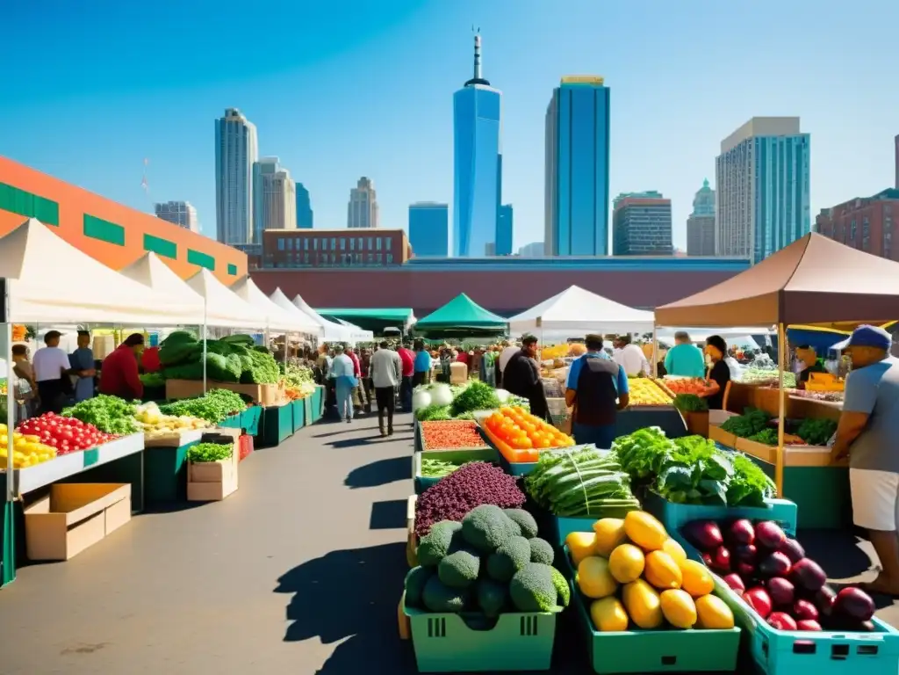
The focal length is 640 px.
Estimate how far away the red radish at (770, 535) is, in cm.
350.0
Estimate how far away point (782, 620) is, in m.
3.039
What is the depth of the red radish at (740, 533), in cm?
355.1
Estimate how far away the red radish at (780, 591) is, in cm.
325.8
